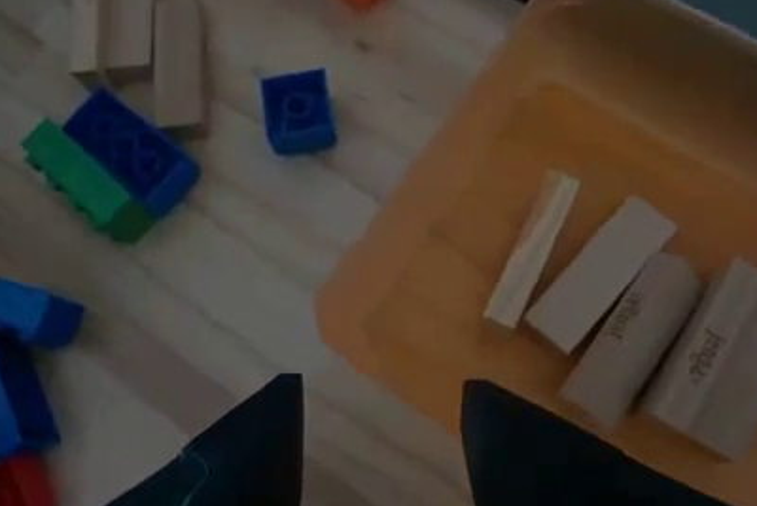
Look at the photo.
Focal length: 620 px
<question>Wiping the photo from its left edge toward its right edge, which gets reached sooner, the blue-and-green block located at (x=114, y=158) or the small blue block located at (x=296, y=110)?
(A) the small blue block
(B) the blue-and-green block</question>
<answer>B</answer>
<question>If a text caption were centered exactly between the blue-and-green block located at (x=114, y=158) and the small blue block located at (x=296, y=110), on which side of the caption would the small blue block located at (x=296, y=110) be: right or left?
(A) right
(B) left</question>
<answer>A</answer>
